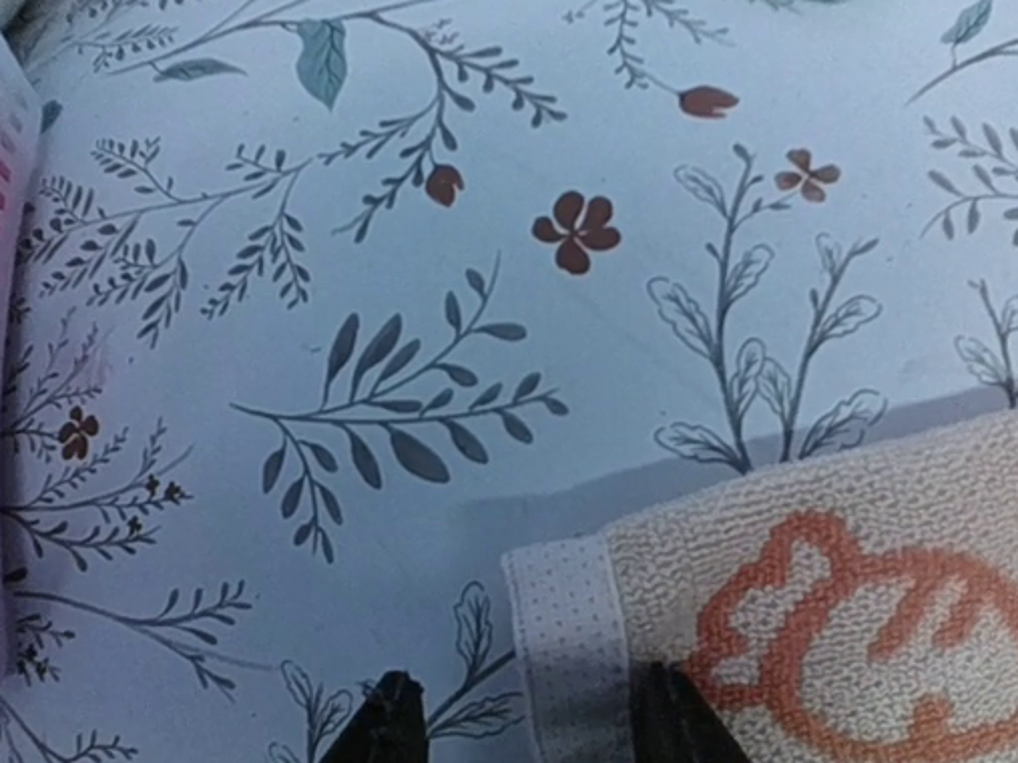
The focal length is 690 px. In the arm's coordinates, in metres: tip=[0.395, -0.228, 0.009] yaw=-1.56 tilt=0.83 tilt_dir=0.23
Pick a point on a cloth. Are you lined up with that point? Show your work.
Cloth: pixel (928, 625)
Spot straight below the gripper: (539, 698)
Error right in the image ~ 0.060 m
Error up in the image ~ 0.007 m
Image right, in the arm's axes = (cos(yaw), sin(yaw)) = (cos(-1.56), sin(-1.56)) = (0.011, -1.000)
Image up, in the arm's axes = (-sin(yaw), cos(yaw)) = (1.000, 0.011)
Move = error right * image right + error up * image up = 0.060 * (0.011, -1.000) + 0.007 * (1.000, 0.011) = (0.008, -0.060) m
Target = tip + move = (0.395, -0.228) + (0.008, -0.060) = (0.403, -0.288) m
Distance to move = sqrt(0.008**2 + (-0.060)**2) = 0.061 m
Lined up (within 0.02 m)? 0.061 >= 0.02, so no
